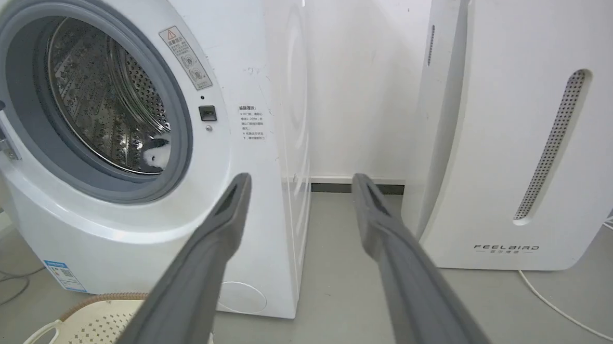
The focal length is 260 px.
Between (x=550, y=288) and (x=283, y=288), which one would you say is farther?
(x=550, y=288)

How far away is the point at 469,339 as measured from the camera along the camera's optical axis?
5.6 centimetres

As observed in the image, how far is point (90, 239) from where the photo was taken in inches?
19.47

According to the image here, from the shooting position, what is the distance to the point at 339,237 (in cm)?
81.5

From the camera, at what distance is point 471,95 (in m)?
0.434

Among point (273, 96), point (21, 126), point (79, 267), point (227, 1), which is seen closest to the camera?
point (227, 1)

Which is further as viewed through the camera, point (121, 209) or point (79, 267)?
point (79, 267)

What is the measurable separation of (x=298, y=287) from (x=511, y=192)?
49.0 centimetres

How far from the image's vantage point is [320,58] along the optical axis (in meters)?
0.767

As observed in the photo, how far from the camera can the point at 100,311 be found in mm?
475

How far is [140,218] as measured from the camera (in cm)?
47.6

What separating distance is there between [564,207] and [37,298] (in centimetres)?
130.3

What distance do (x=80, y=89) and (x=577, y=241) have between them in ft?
4.189

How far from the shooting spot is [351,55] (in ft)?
2.471

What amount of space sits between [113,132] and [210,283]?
0.826 metres

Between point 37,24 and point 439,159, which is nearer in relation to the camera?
point 37,24

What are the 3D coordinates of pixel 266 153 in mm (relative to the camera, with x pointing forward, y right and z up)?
(352, -56, 25)

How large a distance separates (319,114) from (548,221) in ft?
2.117

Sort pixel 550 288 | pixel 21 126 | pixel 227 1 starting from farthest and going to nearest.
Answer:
1. pixel 550 288
2. pixel 21 126
3. pixel 227 1

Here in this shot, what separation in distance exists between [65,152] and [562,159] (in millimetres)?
944

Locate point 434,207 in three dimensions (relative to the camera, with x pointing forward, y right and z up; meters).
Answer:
(0.584, 0.288, -0.081)

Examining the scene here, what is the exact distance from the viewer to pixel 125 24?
0.995 ft

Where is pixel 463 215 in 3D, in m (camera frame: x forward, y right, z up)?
(0.568, 0.343, -0.094)
